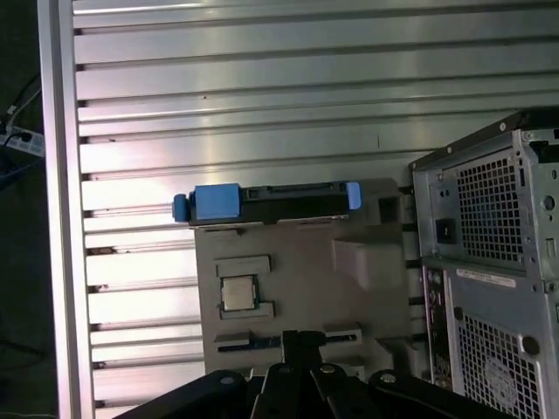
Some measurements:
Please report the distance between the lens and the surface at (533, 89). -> 38.6 cm.
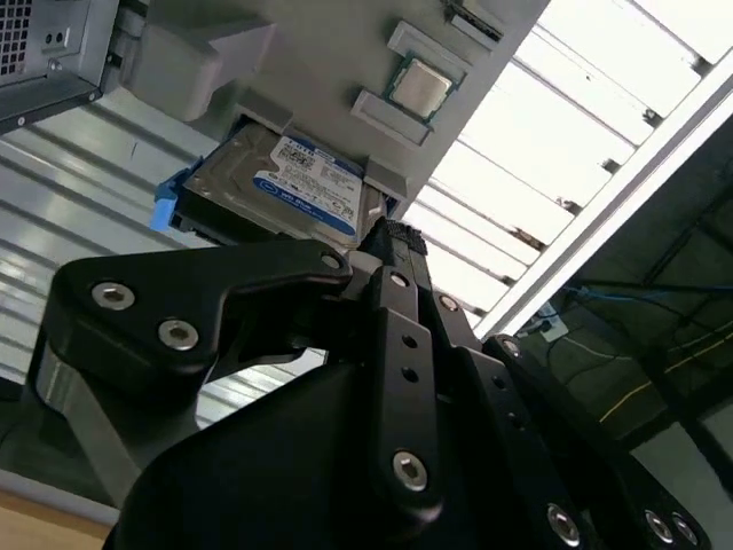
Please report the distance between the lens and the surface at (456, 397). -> 9.6 cm.
